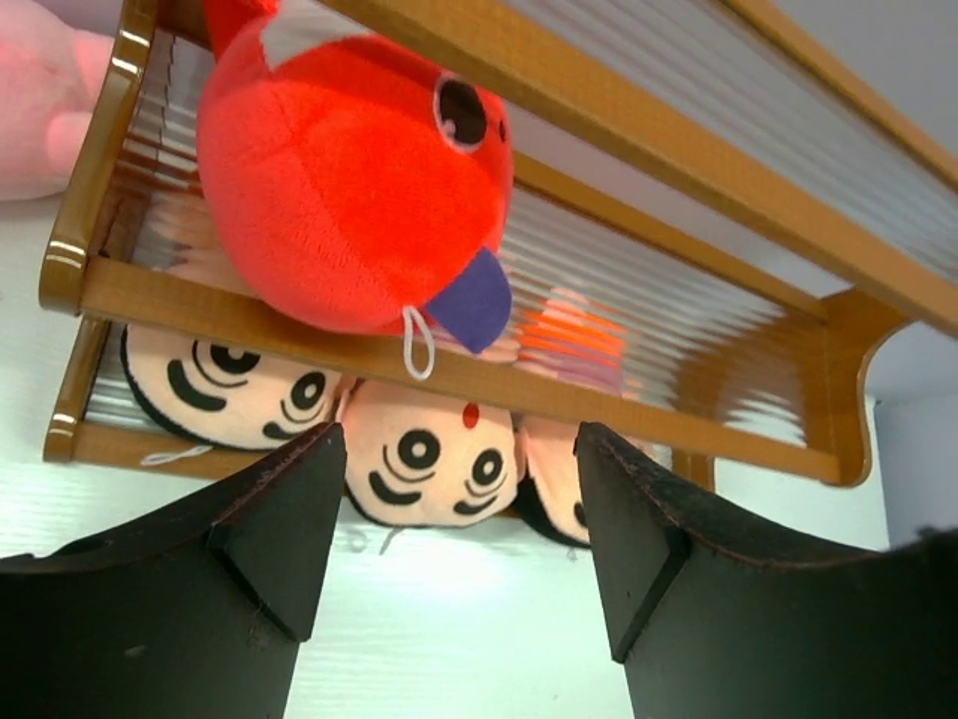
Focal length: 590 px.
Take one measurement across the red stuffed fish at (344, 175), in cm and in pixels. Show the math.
Actual size: about 9.3 cm
Opposite edges: (200, 174), (510, 178)
Size in pixels = sqrt((510 - 200)^2 + (178 - 174)^2) = 310 px
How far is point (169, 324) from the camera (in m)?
0.211
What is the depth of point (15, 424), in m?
0.305
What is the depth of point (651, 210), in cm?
36.7
